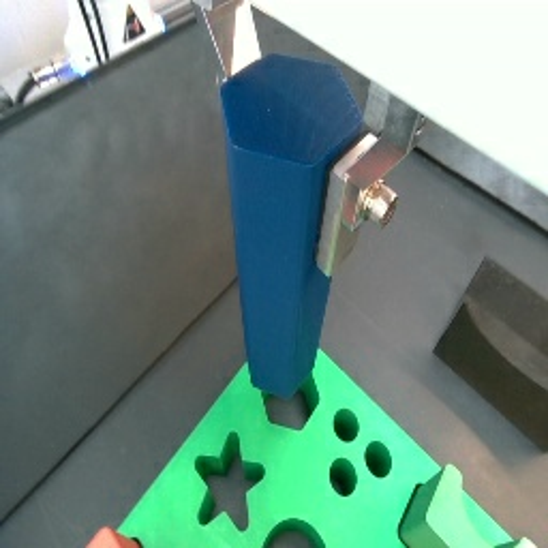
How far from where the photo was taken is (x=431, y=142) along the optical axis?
1.674ft

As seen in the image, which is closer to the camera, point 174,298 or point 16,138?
point 16,138

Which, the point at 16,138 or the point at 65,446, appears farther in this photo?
the point at 65,446

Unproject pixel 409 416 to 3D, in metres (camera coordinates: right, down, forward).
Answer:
(0.144, 0.106, 0.336)

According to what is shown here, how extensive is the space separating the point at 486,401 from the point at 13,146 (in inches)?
19.04

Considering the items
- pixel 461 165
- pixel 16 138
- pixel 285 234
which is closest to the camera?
pixel 285 234

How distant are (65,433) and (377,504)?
11.07 inches

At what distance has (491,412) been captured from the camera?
0.34m

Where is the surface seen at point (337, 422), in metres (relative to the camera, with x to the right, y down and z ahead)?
(0.064, 0.101, 0.308)

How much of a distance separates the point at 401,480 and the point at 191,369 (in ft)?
0.71

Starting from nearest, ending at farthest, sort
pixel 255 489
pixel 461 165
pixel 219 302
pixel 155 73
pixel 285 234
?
pixel 285 234 → pixel 255 489 → pixel 155 73 → pixel 219 302 → pixel 461 165

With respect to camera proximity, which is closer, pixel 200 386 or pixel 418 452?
pixel 418 452

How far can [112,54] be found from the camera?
1.522 ft

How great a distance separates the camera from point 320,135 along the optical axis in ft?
0.37

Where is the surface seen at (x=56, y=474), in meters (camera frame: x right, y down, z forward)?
(-0.197, 0.139, 0.310)

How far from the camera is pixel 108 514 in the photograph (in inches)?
11.62

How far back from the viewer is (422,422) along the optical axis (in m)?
0.33

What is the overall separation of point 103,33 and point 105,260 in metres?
0.27

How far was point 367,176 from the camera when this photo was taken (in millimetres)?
106

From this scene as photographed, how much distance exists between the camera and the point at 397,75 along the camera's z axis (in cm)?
7.9

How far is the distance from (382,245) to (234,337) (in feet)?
0.70

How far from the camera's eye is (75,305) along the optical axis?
12.35 inches

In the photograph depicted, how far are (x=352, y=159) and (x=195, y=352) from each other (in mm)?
294
